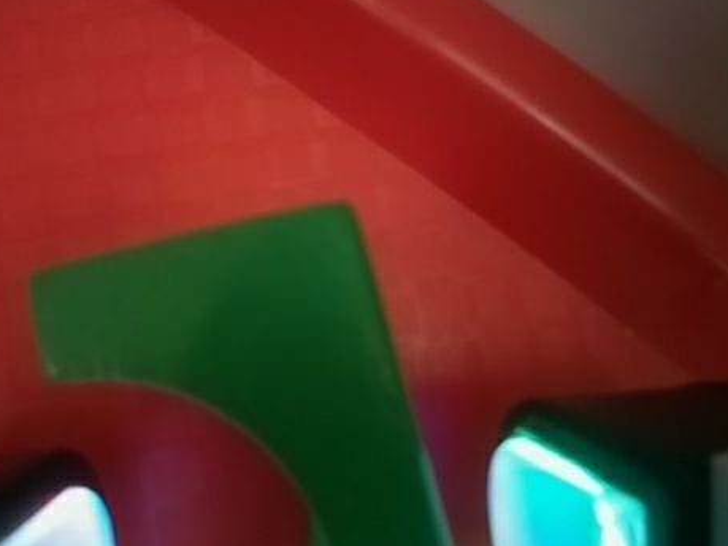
Estimate the distance that separates the point at [565, 315] and the point at [476, 294]. (in cm) Leave out the unit.
=> 1.7
Find the depth of the point at [118, 230]. (in cm) Leave out the unit.
=> 8.7
I want to know how far the point at [478, 348] is from the camera. (in cm) Leave out the unit.
=> 9.2
Give me the direct distance from the point at [436, 197] to the point at [478, 348]. (in cm) Leave out the unit.
=> 2.7
I'm wondering how far the point at [268, 43] is from the point at [29, 105]. (in cm) Leave out the unit.
=> 4.4
If I'm looking through this camera, how far away is the point at [29, 105] in cm? Leave out the unit.
=> 8.7
Give me the range from the camera to the point at [476, 294]. (in cm) Leave out the unit.
=> 9.4
Could you estimate how far the point at [436, 197] is from the camera in cm? Leave out the unit.
=> 9.5
